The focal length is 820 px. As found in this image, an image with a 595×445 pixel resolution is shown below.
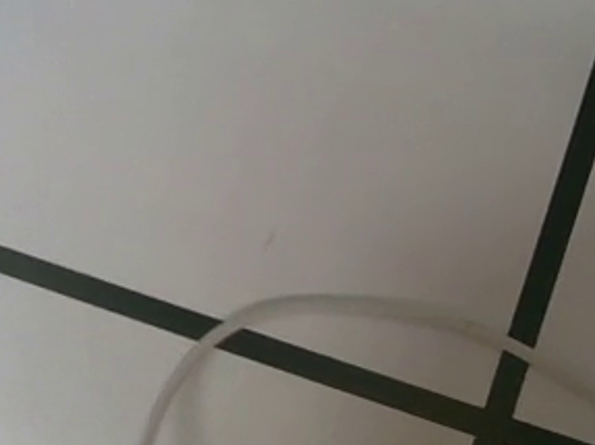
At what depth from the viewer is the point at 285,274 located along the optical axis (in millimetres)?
116

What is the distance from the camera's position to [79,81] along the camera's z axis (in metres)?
0.121

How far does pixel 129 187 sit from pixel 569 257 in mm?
62

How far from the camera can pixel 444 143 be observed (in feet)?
0.369

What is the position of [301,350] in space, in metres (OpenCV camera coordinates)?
(0.001, 0.018, 0.115)

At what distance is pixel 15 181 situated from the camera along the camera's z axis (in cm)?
12.2

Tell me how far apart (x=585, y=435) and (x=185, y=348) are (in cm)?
5.6

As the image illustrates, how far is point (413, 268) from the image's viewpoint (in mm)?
113

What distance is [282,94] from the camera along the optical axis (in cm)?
11.6

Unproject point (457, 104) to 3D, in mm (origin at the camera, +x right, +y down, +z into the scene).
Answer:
(22, -16, 112)

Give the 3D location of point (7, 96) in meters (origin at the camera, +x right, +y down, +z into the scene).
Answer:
(-0.044, -0.019, 0.123)

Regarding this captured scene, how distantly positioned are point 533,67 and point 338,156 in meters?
0.029

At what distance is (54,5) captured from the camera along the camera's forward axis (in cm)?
12.2

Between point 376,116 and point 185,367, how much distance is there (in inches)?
1.76

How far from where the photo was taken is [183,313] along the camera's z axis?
11.8cm

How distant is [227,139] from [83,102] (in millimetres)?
23

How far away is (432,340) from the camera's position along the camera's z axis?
0.368 ft
